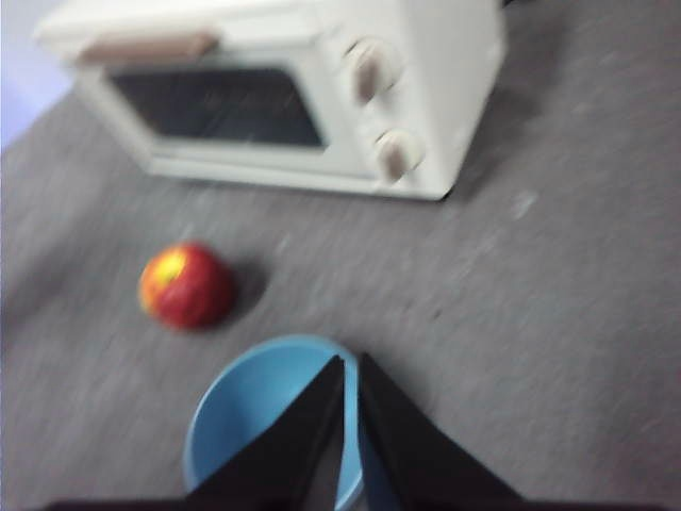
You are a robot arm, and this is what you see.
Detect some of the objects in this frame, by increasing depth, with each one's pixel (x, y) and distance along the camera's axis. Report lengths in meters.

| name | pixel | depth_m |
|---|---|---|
| blue bowl | [253, 391] | 0.337 |
| white toaster oven | [375, 97] | 0.338 |
| red apple | [185, 285] | 0.378 |

